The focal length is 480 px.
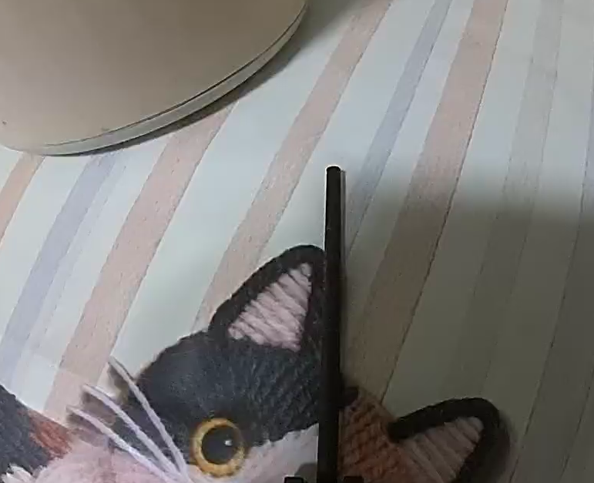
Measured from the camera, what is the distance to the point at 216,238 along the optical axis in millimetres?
147

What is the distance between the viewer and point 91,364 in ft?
0.440

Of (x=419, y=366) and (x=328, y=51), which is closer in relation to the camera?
(x=419, y=366)

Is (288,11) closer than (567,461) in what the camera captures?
No

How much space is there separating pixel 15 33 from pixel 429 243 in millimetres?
135

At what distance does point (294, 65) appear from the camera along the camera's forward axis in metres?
0.174

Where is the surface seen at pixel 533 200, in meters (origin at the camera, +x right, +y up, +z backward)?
(0.079, 0.018, -0.147)

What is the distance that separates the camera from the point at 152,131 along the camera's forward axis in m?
0.166

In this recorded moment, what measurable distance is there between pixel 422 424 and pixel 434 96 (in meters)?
0.115

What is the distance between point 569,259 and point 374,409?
82 millimetres

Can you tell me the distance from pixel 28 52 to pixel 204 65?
0.181 feet

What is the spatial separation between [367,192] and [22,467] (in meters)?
0.144

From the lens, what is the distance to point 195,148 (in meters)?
0.161

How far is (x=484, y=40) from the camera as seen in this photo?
0.178m

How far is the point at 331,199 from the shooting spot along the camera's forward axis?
0.490 feet

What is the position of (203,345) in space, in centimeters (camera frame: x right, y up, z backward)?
(-2.7, -3.0, -13.4)

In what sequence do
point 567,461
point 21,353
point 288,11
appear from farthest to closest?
point 288,11
point 21,353
point 567,461

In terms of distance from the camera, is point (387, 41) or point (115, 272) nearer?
point (115, 272)

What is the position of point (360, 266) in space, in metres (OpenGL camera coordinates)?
(0.019, -0.007, -0.141)

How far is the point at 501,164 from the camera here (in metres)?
0.153

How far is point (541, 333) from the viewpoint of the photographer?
13.0cm

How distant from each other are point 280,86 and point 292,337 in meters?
0.093

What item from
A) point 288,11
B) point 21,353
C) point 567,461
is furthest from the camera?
point 288,11
